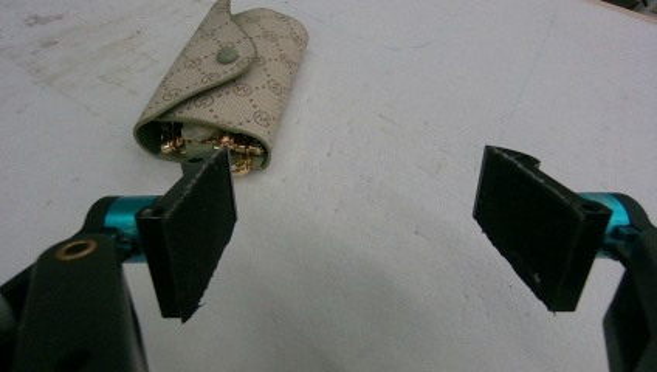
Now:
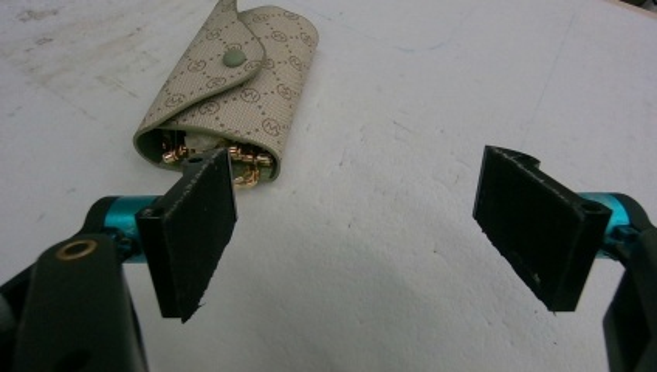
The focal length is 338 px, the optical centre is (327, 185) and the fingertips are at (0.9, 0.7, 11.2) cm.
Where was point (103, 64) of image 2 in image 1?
[104, 64]
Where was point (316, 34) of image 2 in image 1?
[306, 35]
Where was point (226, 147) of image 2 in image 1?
[220, 139]
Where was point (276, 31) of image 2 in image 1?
[267, 31]
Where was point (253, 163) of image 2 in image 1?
[245, 152]
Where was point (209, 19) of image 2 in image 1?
[205, 21]
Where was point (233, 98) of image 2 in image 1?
[226, 92]
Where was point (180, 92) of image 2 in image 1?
[177, 87]
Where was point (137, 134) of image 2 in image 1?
[136, 126]
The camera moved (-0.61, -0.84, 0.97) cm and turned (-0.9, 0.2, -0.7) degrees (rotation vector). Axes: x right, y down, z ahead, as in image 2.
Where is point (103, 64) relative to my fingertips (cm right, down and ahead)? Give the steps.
Same point in image 1: (104, 64)
Lens distortion: small
Without the rotation = (104, 64) rotated by (0.9, -0.2, 0.7) degrees = (103, 55)
Shift in y = 55 - 64 = -9 px, too small to triangulate
Estimated depth ≈ 18.6 cm
Right of the camera ≈ -12.5 cm
Down from the camera ≈ -6.7 cm
Offset = (right, down, depth) - fingertips = (-12.5, -6.7, 18.6) - (0.9, 0.7, 11.2) = (-13.4, -7.4, 7.4) cm
Would the fingertips close on that exact spot? no
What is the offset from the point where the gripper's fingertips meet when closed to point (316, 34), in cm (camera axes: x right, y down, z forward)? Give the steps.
Same point in image 1: (306, 35)
Lens distortion: small
Without the rotation = (306, 35) rotated by (0.9, -0.2, 0.7) degrees = (307, 28)
Shift in x = 307 - 316 = -9 px, too small to triangulate
Estimated depth ≈ 19.9 cm
Right of the camera = (x - centre x) * depth / focal length = (316 - 327) * 19.9 / 338 = -0.6 cm
Down from the camera = (y - centre y) * depth / focal length = (34 - 185) * 19.9 / 338 = -8.9 cm
Offset = (right, down, depth) - fingertips = (-0.6, -8.9, 19.9) - (0.9, 0.7, 11.2) = (-1.5, -9.6, 8.7) cm
Would the fingertips close on that exact spot? no
